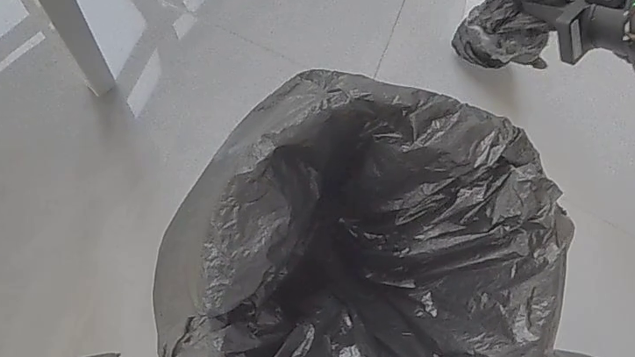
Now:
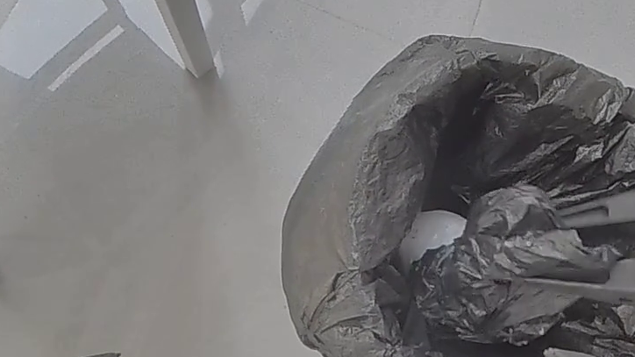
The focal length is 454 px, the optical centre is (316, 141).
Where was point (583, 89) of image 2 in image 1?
[464, 131]
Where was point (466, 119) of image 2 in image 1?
[346, 157]
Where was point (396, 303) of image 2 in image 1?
[253, 348]
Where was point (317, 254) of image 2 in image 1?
[176, 294]
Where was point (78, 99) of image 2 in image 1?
out of view
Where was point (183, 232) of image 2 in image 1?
[79, 255]
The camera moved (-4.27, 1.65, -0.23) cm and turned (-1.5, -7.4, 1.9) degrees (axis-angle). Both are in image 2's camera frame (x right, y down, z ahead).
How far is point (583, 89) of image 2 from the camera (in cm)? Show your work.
In image 1: (464, 131)
Lens distortion: too large to triangulate
Estimated depth ≈ 26.0 cm
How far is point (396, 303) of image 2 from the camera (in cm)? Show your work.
In image 1: (253, 348)
Lens distortion: too large to triangulate
Estimated depth ≈ 23.2 cm
